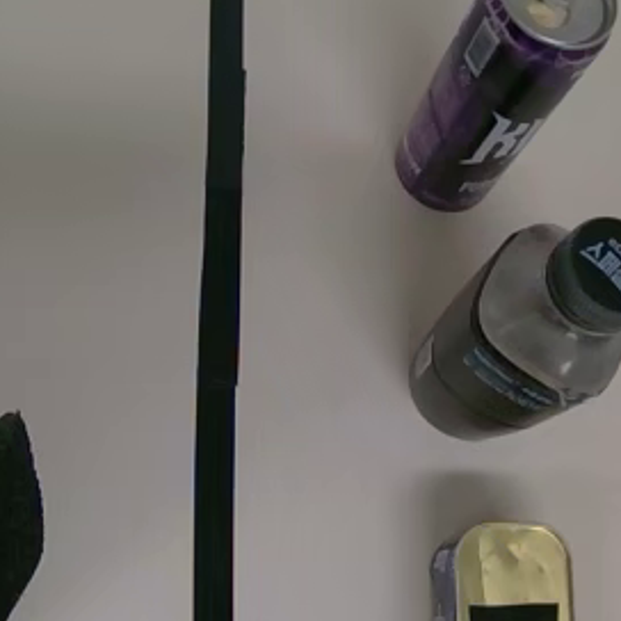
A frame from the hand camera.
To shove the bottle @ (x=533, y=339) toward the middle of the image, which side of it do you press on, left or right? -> right
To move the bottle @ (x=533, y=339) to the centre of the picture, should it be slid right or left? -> left
